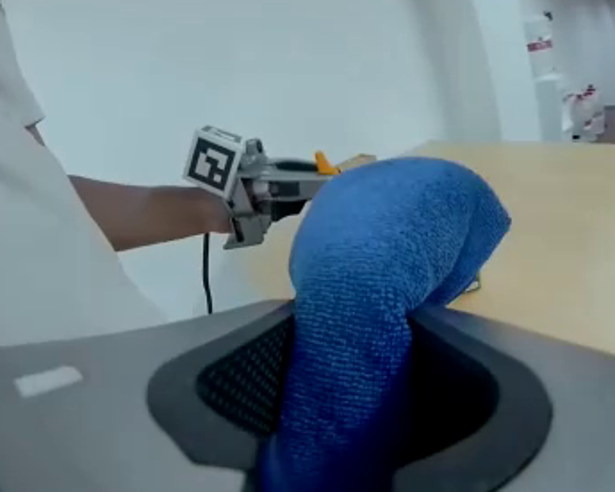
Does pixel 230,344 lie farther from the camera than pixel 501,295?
No.

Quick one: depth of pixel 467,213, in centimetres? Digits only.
9.8

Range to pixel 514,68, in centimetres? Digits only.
97.2

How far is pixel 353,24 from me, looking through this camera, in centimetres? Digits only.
86.3

